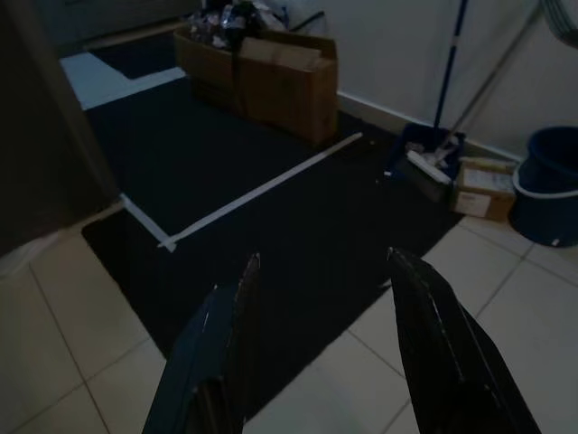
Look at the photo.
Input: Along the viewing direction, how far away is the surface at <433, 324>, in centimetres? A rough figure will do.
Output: 8 cm or so.
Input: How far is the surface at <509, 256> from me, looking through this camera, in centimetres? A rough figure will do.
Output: I'd estimate 109 cm.
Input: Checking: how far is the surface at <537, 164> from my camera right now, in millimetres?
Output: 1056 mm.
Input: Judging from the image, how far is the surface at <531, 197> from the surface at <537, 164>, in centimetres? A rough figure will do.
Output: That's roughly 10 cm.
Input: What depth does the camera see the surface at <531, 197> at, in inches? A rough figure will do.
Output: It's about 43 in away.
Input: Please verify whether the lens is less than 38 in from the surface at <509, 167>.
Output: nope
